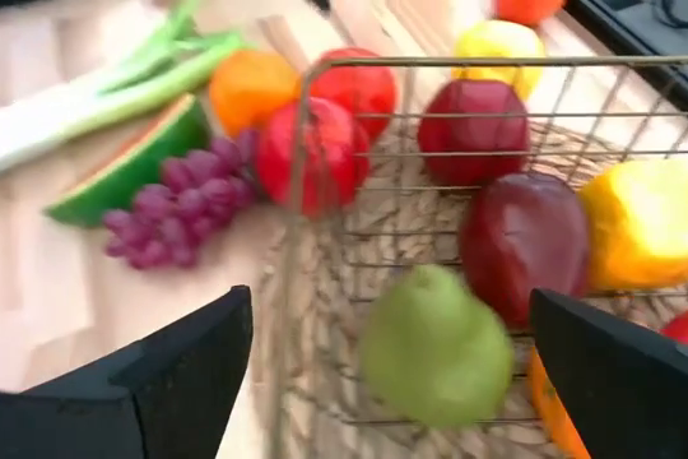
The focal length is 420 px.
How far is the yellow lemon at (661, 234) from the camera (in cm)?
24.0
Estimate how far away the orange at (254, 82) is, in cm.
32.0
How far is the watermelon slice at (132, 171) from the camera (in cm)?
31.9
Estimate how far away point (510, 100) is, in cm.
26.8
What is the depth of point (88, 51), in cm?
41.7
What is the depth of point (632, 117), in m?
0.381
